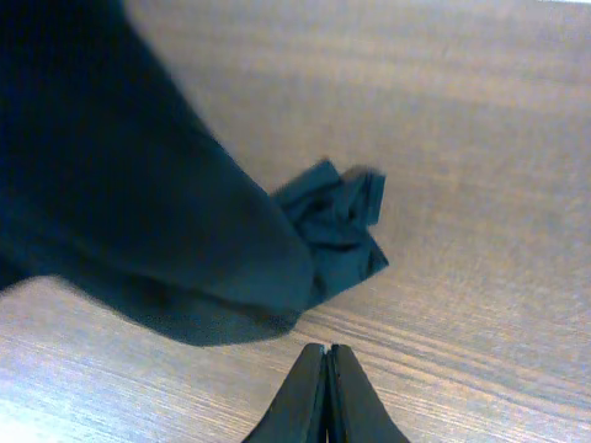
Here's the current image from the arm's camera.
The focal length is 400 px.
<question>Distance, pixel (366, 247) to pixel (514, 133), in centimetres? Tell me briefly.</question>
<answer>The direct distance between pixel (366, 247) and pixel (514, 133) works out to 18.4 cm.</answer>
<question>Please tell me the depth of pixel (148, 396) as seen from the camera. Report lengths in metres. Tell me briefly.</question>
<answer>Along the camera's viewing axis, pixel (148, 396) is 0.351 m out.</answer>
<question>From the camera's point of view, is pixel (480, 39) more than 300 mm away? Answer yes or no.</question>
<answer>Yes.</answer>
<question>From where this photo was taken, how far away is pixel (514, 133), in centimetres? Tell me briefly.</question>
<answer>The estimated depth of pixel (514, 133) from the camera is 36.9 cm.</answer>
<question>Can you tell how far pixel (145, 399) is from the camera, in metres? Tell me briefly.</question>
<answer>Looking through the camera, pixel (145, 399) is about 0.351 m away.</answer>
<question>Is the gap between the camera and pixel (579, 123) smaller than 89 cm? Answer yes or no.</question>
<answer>Yes.</answer>
